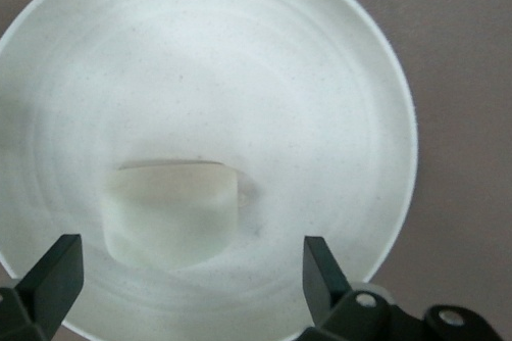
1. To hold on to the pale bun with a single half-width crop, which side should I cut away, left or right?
right
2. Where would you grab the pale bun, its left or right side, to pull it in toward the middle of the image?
right
